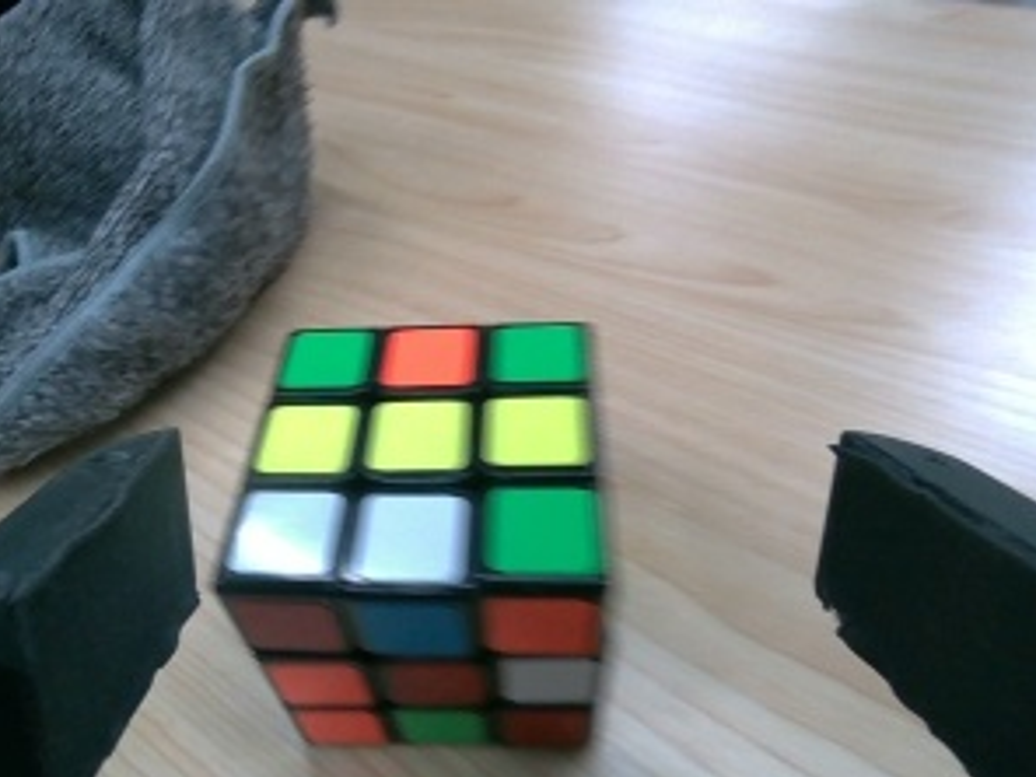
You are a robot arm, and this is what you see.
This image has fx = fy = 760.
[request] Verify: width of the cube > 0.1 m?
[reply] No
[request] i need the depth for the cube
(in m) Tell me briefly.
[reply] Estimated at 0.110 m.
